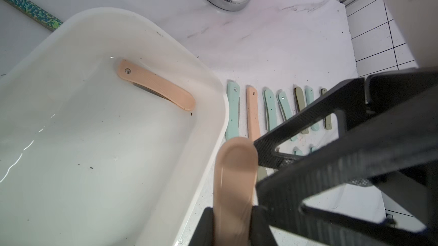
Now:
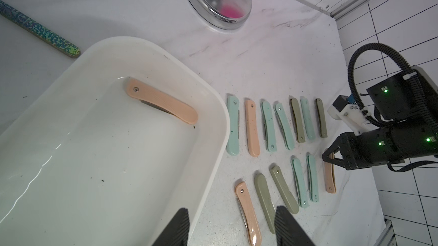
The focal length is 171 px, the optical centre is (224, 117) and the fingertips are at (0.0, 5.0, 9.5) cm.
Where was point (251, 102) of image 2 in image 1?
[253, 90]
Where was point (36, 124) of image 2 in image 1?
[12, 103]
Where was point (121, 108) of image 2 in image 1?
[112, 91]
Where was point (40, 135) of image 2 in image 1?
[18, 117]
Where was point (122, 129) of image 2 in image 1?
[113, 113]
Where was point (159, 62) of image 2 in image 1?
[152, 39]
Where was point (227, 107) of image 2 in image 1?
[227, 94]
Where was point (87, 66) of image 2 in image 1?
[69, 39]
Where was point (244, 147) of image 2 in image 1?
[244, 136]
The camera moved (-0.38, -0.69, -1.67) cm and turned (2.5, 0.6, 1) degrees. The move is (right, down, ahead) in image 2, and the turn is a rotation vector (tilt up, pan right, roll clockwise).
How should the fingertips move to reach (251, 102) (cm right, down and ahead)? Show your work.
Same point in image 1: (253, 90)
Lens distortion: small
With the camera's turn undone = (253, 90) rotated by (-2.5, -0.6, -1) degrees = (251, 97)
Disparity in y = 97 - 102 = -5 px, too small to triangulate
Depth by eye ≈ 32.7 cm
Right of the camera ≈ 5.1 cm
Down from the camera ≈ -2.6 cm
From the fingertips = (right, down, depth) - fingertips = (5.1, -2.6, 32.7) - (0.0, 5.0, 9.5) = (5.1, -7.6, 23.2) cm
Between the fingers? no
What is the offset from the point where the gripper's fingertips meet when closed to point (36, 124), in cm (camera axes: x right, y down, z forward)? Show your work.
Same point in image 1: (12, 103)
Lens distortion: small
With the camera's turn undone = (12, 103) rotated by (-2.5, -0.6, -1) degrees = (8, 114)
Disparity in x = 8 - 36 = -28 px
Pixels from centre = 8 - 224 = -216 px
Depth = (focal length · move right - pixels from centre · move ahead) / disparity = (171 · (-0.38) - (-216) · (-1.67)) / (-28) = (-64.98 - 360.72) / (-28) = -425.7 / (-28) = 15.2 cm
Right of the camera = (x - centre x) · depth / focal length = (36 - 224) · 15.2 / 171 = -16.7 cm
Down from the camera = (y - centre y) · depth / focal length = (124 - 117) · 15.2 / 171 = 0.6 cm
From the fingertips = (right, down, depth) - fingertips = (-16.7, 0.6, 15.2) - (0.0, 5.0, 9.5) = (-16.7, -4.4, 5.7) cm
Between the fingers? no
